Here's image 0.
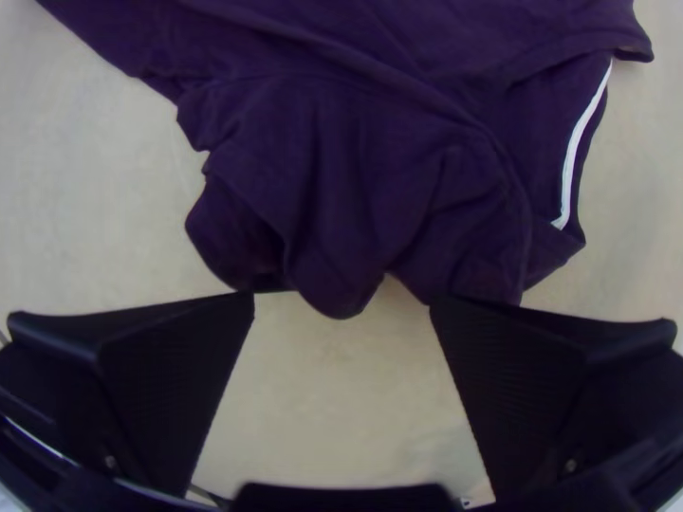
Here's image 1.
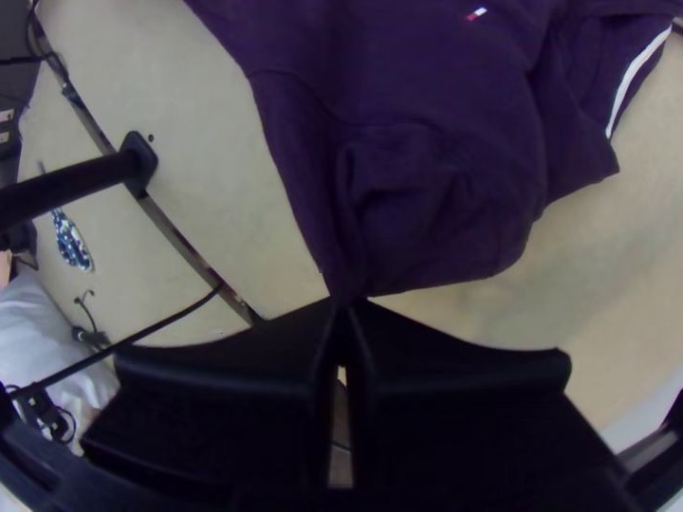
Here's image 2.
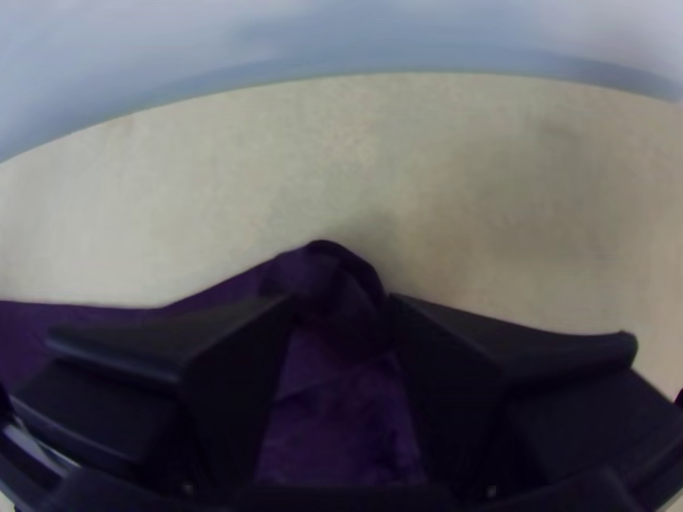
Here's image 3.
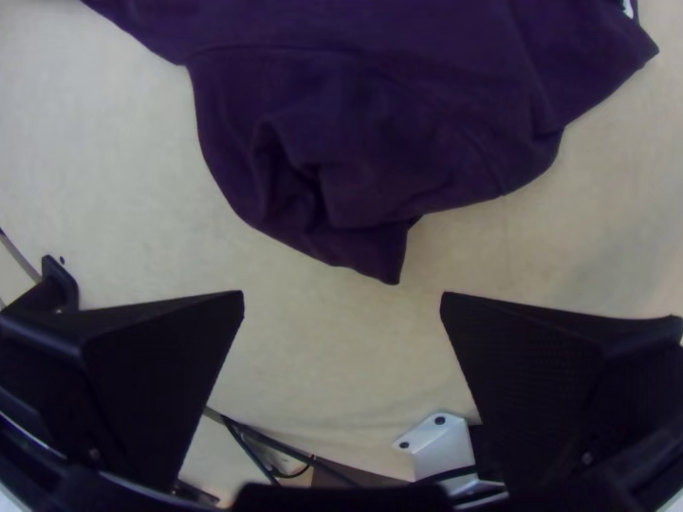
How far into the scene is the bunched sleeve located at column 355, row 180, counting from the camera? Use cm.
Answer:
12.9
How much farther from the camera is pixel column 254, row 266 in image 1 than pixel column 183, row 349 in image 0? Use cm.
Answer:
19.9
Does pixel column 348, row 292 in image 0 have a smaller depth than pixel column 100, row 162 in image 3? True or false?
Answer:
true
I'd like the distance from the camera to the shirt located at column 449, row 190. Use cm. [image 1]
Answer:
15.6
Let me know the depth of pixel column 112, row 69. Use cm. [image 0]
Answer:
13.6
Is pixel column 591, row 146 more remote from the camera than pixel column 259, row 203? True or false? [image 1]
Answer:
false
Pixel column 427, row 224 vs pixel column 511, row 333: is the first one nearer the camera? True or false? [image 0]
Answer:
false
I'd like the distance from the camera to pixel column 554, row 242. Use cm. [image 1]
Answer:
20.6
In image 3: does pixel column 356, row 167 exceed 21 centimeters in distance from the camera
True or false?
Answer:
false
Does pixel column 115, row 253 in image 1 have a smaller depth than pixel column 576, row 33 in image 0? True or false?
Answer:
false
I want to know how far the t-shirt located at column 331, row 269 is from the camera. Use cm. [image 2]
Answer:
12.7
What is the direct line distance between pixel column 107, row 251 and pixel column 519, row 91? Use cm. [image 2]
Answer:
28.7
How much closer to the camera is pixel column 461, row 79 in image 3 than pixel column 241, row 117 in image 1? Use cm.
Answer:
10.0
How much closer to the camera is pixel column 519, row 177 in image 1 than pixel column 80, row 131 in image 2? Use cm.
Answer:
4.5
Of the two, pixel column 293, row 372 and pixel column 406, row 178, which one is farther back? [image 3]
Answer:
pixel column 293, row 372
